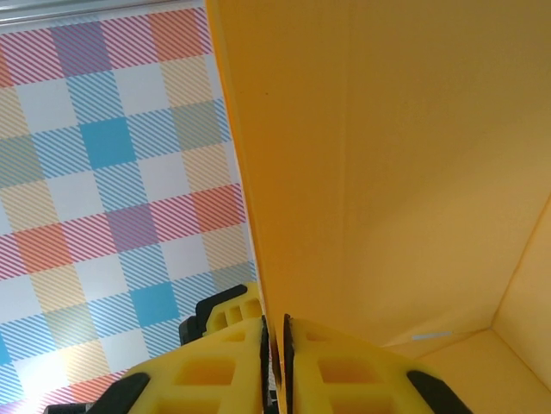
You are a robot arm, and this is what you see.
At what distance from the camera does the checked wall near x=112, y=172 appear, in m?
0.664m
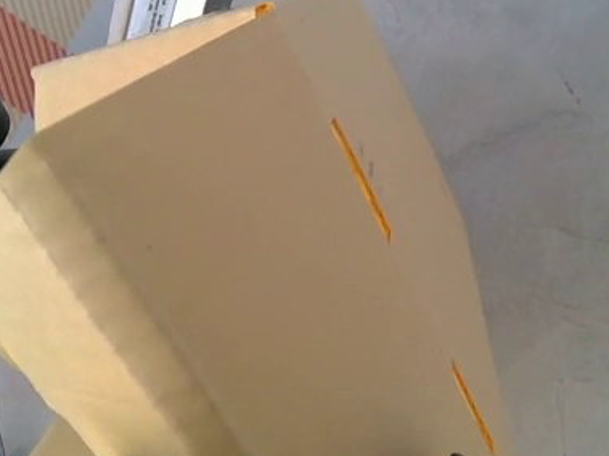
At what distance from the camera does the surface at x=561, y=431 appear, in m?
0.240m
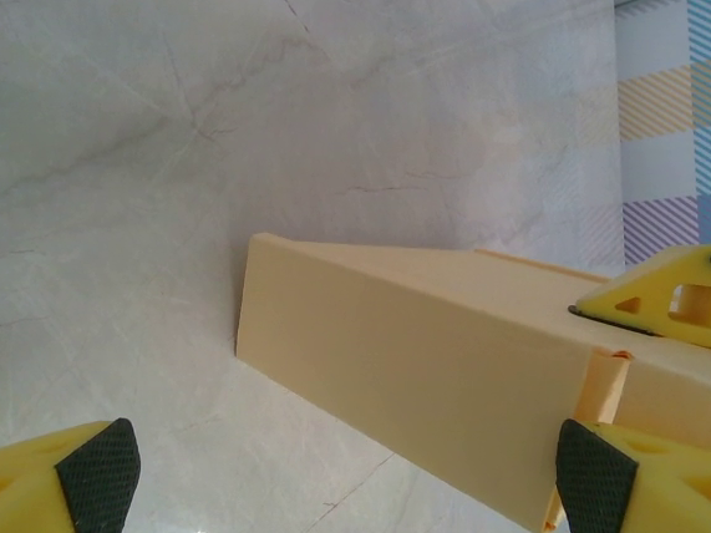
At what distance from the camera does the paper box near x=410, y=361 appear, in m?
0.116m
